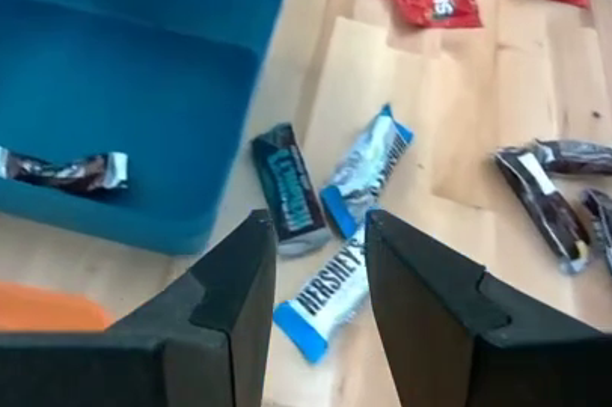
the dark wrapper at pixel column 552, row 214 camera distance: 30.5 cm
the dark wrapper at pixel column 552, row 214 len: 8.5 cm
